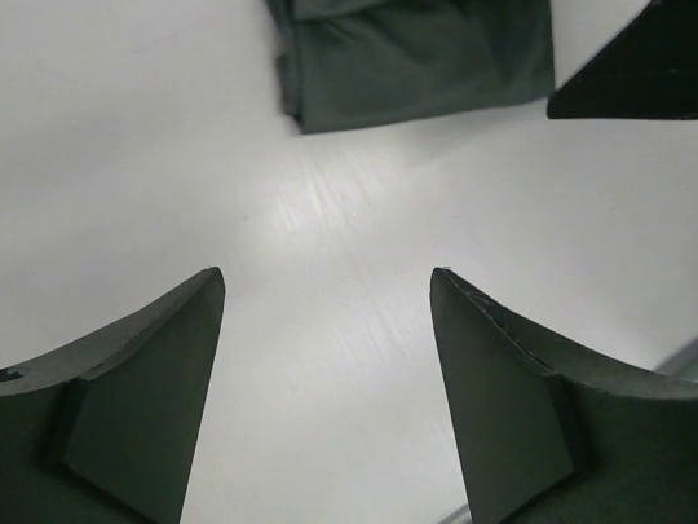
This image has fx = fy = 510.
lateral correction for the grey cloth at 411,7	right
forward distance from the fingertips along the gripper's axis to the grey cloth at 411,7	11.2 inches
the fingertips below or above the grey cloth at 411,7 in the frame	below
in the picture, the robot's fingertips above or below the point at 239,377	above
